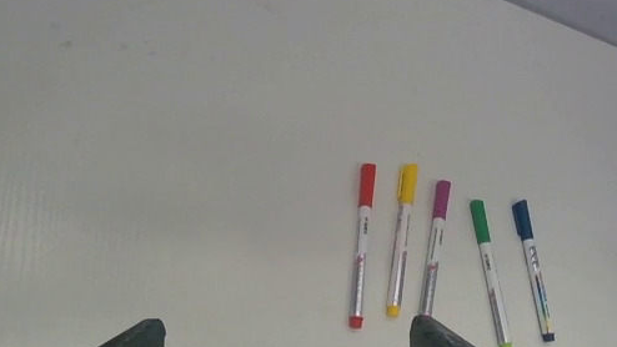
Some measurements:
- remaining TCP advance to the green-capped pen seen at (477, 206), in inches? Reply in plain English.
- Only counting the approach direction, the green-capped pen seen at (477, 206) is forward of the fingertip plane by 10.0 inches.
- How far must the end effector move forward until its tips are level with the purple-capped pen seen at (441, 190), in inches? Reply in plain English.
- The forward offset of the purple-capped pen seen at (441, 190) from the gripper's fingertips along the gripper's axis is 10.0 inches.
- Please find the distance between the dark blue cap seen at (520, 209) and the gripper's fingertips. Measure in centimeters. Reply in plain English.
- The gap between the jaw tips and the dark blue cap seen at (520, 209) is about 40.5 centimeters.
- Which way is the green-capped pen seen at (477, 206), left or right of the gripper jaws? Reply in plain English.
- To bring the tool in line with the green-capped pen seen at (477, 206), nudge it right.
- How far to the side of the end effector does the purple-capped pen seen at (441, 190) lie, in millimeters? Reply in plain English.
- To line the gripper up with the purple-capped pen seen at (441, 190), it needs to move 126 millimeters right.
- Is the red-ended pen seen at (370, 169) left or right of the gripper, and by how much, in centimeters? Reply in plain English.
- Taken left-right from the claw, the red-ended pen seen at (370, 169) is located 5.8 centimeters right.
